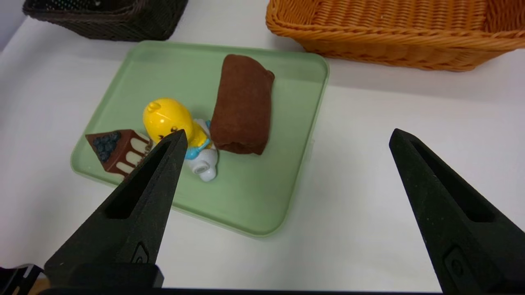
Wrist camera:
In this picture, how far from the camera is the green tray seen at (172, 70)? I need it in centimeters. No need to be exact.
Around 47 centimeters
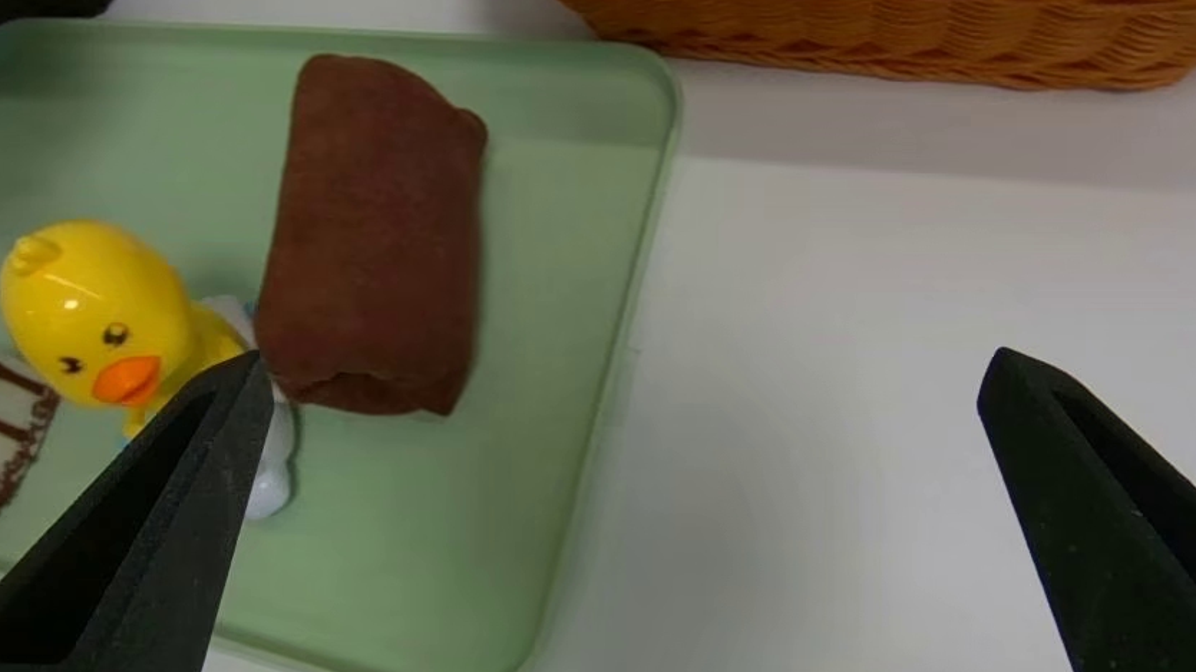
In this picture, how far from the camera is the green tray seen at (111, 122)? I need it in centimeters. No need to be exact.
Around 45 centimeters
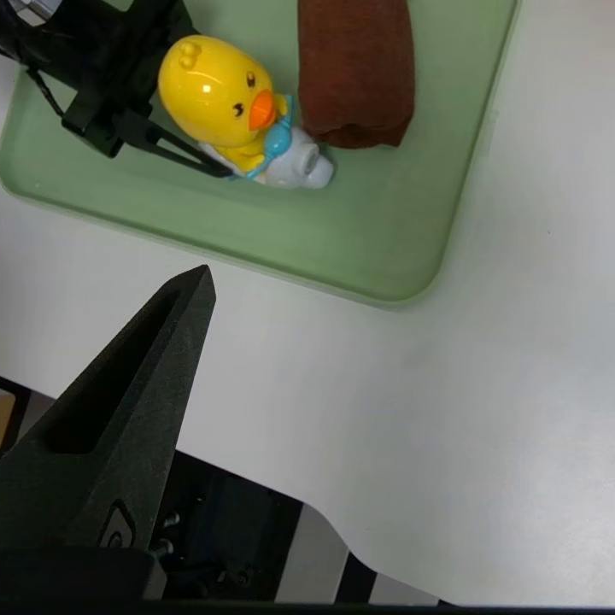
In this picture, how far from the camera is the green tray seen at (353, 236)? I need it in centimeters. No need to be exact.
Around 38 centimeters
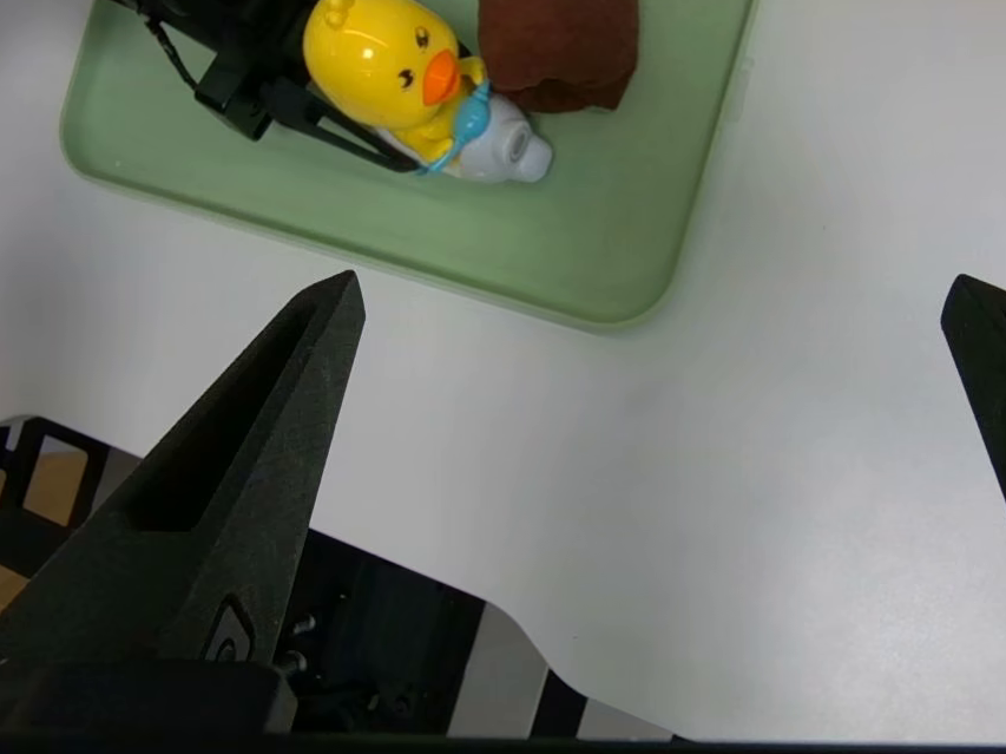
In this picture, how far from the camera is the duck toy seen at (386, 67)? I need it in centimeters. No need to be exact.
Around 30 centimeters
